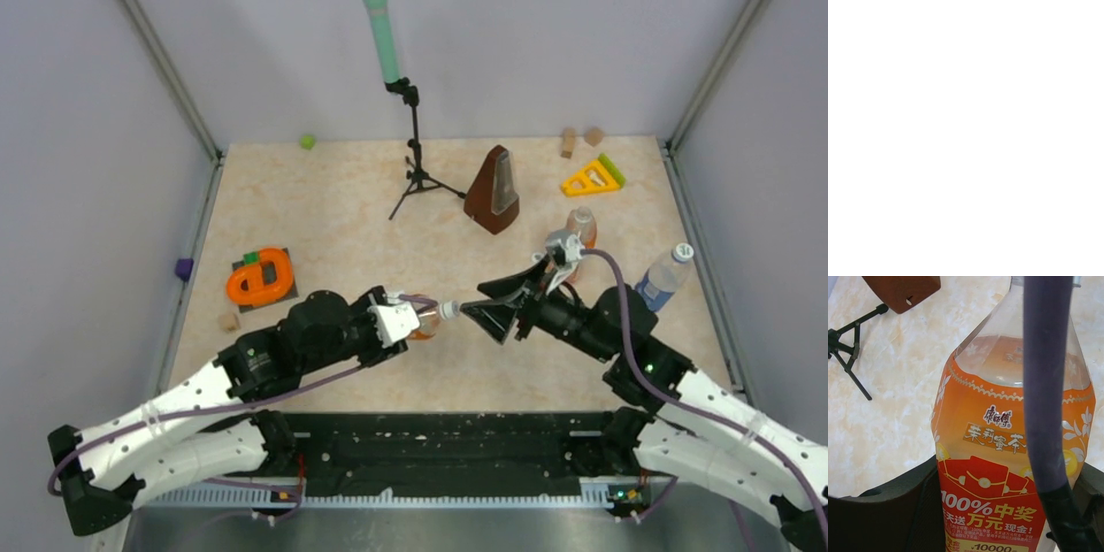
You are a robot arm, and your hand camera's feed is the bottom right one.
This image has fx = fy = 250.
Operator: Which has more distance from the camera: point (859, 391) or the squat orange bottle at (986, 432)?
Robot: Point (859, 391).
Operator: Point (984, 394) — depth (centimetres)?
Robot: 8.5 centimeters.
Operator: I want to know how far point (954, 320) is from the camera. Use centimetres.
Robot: 43.6 centimeters.
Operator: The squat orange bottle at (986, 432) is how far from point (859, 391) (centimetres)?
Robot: 48.2 centimeters.
